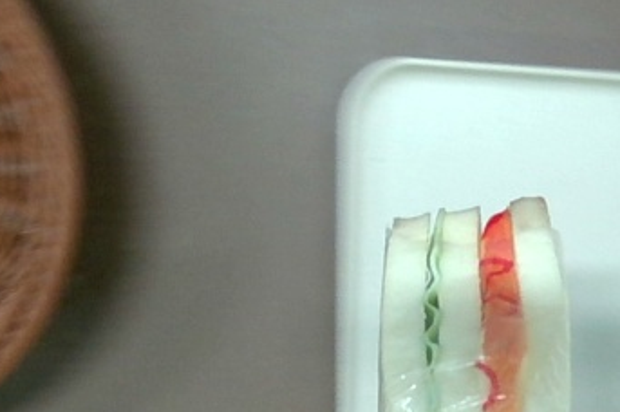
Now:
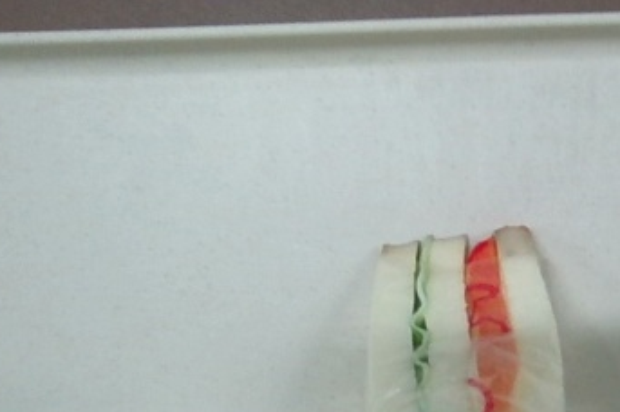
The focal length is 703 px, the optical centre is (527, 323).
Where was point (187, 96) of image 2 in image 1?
[550, 101]
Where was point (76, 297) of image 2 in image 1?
[472, 206]
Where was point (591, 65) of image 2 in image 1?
out of view
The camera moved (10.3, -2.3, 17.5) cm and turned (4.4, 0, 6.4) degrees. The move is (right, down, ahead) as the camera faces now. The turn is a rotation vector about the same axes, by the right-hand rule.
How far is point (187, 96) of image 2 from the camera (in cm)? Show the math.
Match in image 1: (550, 101)
Lens distortion: small
Corrected for the turn = (550, 101) rotated by (-4.4, 0, -6.4) degrees = (528, 158)
Shift in x = 528 - 187 = 341 px
Pixels from centre = 528 - 527 = 1 px
Depth = (focal length * move right - pixels from centre * move ahead) / shift = (703 * 10.3 - 1 * 17.5) / 341 = (7240.9 - 17.5) / 341 = 7223.4 / 341 = 21.2 cm
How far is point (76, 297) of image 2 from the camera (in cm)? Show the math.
Match in image 1: (472, 206)
Lens distortion: small
Corrected for the turn = (472, 206) rotated by (-4.4, 0, -6.4) degrees = (463, 268)
Shift in x = 463 - 76 = 387 px
Pixels from centre = 463 - 527 = -64 px
Depth = (focal length * move right - pixels from centre * move ahead) / shift = (703 * 10.3 - (-64) * 17.5) / 387 = (7240.9 - (-1120)) / 387 = 8360.9 / 387 = 21.6 cm
